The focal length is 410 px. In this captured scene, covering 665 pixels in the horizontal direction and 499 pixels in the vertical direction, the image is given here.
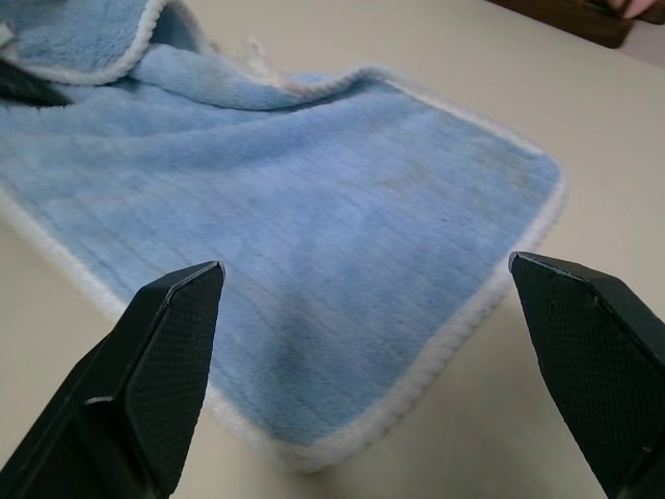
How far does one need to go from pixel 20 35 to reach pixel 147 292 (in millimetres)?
255

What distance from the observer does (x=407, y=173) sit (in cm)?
21.4

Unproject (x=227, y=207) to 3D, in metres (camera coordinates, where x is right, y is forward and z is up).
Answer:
(-0.044, 0.183, 0.019)

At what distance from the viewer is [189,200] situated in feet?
0.605

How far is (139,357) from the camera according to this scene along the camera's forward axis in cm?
6.1

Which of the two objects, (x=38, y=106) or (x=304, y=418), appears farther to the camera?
(x=38, y=106)

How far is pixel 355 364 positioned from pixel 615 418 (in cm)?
8.1

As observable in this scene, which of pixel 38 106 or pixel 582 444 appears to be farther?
pixel 38 106

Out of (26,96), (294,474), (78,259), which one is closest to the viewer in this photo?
(294,474)

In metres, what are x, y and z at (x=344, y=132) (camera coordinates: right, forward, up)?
(0.010, 0.233, 0.066)

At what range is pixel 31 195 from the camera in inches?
7.36

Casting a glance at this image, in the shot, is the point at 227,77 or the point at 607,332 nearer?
the point at 607,332

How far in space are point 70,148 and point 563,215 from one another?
24.9cm

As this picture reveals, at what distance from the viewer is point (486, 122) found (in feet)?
0.839

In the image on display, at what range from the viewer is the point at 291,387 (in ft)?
0.430

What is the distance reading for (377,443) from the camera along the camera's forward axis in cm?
12.5

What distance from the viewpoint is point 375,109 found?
253 mm

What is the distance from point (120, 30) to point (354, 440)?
0.845 feet

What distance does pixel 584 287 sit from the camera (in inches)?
2.93

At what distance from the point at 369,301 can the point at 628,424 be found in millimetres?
96

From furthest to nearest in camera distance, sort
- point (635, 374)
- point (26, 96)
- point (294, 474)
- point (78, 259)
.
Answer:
point (26, 96) → point (78, 259) → point (294, 474) → point (635, 374)

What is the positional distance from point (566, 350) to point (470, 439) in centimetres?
5.9

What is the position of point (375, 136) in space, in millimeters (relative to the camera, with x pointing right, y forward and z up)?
(28, 235, 65)
